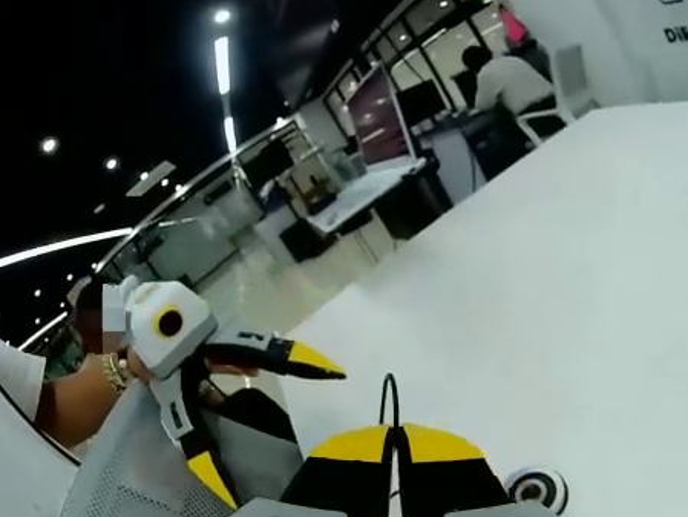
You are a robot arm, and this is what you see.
How long would a straight line from pixel (602, 484) to pixel (176, 356) be, in cm? Round it. -> roughly 33 centimeters
From the camera's point of view, which is nearer: pixel (610, 276) or pixel (504, 304)? -> pixel (610, 276)
Need the closer of pixel (321, 270) and pixel (176, 356) to the camera. -> pixel (176, 356)
distance camera pixel (331, 393)
Report lengths in cm. Round it. -> roughly 36 centimeters
distance camera pixel (463, 9)
Report lengths in cm. Round it. -> roughly 267 centimeters
I want to know how far pixel (602, 484) is from the camera. Report lengths in cm. Round it. -> roughly 11 centimeters
I'm wondering how far pixel (610, 276) is from pixel (331, 393). Report lengths in cm. Round it. -> roughly 34 centimeters
